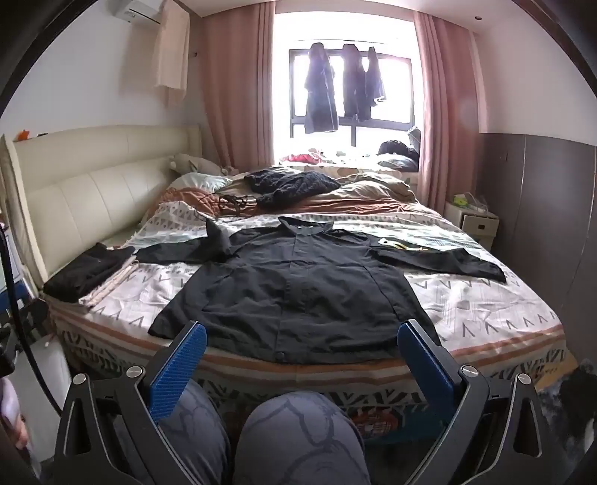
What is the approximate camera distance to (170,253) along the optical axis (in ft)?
2.33

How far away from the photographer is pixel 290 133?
2587 millimetres

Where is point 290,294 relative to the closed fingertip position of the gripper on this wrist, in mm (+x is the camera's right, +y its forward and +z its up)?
(-24, 375, -50)

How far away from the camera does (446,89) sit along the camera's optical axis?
1.28 m

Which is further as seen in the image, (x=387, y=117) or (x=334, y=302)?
(x=387, y=117)

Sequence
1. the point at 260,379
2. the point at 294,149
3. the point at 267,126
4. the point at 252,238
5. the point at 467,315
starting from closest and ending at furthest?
1. the point at 260,379
2. the point at 467,315
3. the point at 252,238
4. the point at 267,126
5. the point at 294,149

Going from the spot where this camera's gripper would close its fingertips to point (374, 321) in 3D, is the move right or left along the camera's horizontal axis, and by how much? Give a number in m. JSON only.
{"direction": "right", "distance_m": 0.142}

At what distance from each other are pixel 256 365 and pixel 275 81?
2.05 m

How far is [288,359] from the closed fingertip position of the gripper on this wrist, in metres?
0.26

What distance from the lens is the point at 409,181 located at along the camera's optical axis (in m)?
1.80

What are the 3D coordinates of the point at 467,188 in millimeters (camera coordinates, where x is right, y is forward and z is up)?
(1557, 1658, 619)

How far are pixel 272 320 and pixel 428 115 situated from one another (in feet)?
6.45

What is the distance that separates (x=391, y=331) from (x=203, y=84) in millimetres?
2261

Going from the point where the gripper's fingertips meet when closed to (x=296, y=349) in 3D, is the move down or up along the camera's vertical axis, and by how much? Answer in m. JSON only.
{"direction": "down", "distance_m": 0.123}

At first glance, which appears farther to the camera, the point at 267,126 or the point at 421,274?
the point at 267,126

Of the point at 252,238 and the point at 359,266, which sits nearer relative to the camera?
the point at 359,266

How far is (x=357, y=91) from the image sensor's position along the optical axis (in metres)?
1.90

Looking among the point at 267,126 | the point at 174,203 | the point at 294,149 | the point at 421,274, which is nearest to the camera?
the point at 421,274

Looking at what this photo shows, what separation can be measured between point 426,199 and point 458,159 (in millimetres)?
526

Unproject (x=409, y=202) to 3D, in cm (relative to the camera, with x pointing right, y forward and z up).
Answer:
(71.2, 136.2, 34.5)

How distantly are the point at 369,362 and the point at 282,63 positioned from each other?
3.09 m

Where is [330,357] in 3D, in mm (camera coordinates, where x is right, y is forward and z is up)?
(49, 356, -170)

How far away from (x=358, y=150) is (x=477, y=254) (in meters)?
2.10

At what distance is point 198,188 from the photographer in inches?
47.48

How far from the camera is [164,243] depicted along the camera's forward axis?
30.60 inches

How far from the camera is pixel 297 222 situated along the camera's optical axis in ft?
3.21

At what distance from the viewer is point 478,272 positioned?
21.97 inches
